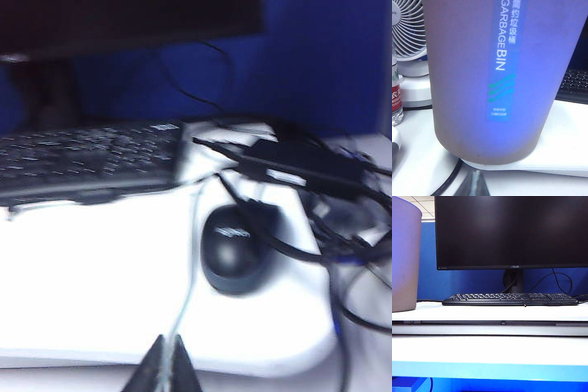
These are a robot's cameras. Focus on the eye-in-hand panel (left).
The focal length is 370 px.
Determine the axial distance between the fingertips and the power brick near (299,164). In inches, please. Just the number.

11.2

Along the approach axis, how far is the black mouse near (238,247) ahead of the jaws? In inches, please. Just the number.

5.4

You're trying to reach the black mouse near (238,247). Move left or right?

right

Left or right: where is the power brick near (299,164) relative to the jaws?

right

